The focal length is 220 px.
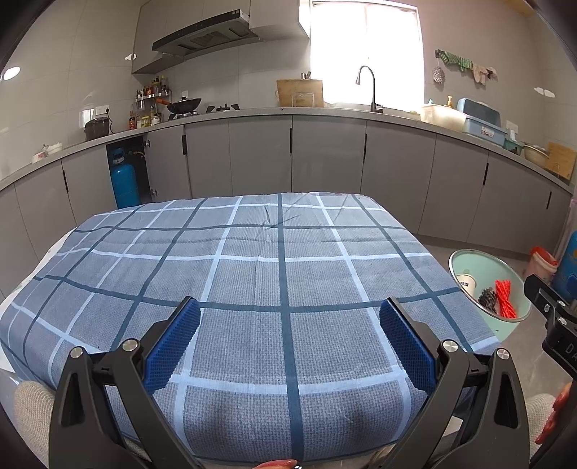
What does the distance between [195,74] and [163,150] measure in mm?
937

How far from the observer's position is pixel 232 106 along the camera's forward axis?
1514mm

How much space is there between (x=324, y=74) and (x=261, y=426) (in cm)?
195.1

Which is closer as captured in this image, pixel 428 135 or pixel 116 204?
pixel 428 135

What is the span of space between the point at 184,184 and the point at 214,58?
1.27 m

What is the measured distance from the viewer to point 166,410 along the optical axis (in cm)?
13.2

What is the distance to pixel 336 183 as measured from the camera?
1.28 metres

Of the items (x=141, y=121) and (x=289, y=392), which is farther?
(x=141, y=121)

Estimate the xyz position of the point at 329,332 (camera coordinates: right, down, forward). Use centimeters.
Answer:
(4.4, 10.5, 22.7)

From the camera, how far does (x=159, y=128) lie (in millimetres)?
1394

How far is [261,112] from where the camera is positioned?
3.866 ft

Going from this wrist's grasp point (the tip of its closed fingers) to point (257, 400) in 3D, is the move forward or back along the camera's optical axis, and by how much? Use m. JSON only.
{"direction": "forward", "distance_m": 0.025}

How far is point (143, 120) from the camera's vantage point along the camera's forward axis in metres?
1.48

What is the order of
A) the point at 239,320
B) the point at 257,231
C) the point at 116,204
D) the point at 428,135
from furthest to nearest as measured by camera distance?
the point at 116,204 → the point at 428,135 → the point at 257,231 → the point at 239,320

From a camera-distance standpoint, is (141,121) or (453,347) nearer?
(453,347)

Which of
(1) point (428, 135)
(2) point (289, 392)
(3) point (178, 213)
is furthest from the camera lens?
(1) point (428, 135)

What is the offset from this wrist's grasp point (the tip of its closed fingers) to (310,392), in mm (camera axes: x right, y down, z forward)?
(19, 104, 33)

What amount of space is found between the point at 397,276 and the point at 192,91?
2.35m

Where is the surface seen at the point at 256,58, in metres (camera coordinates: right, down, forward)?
(-0.275, -1.542, 1.448)

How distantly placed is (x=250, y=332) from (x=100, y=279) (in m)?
0.29

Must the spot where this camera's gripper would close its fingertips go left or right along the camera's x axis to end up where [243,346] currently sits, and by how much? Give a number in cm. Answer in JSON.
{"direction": "left", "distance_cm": 4.7}

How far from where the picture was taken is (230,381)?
0.560 feet

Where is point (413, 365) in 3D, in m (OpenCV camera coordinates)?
(0.050, 0.051, 0.068)

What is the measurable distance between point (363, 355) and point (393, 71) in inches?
75.26

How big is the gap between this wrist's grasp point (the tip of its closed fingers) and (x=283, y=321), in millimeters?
127

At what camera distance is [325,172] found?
4.162ft

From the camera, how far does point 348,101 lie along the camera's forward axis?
1470 millimetres
